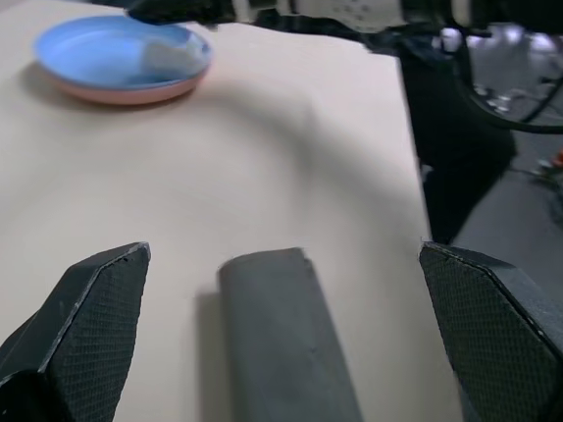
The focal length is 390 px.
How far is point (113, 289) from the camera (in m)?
0.079
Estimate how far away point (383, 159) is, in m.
0.384
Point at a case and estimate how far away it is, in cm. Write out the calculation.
Location: (283, 358)
Edges: (228, 363), (341, 351)
Span in the image = √((341 - 228)² + (363 - 351)²) = 114 px
True span ≈ 5.8 cm
Distance from the camera = focal length · true span / span in the image = 390 · 5.8 / 114 = 19.8 cm
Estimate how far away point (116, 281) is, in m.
0.081
